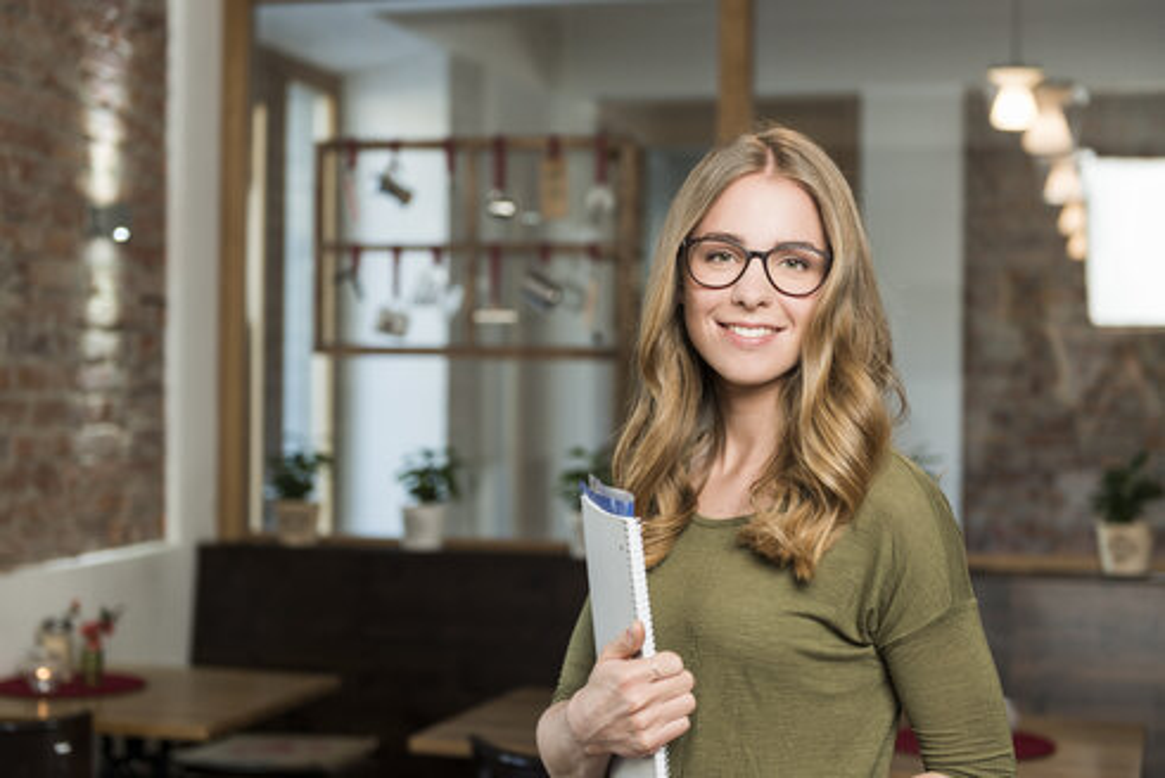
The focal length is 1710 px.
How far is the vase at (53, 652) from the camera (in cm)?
464.5
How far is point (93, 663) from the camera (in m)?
4.652
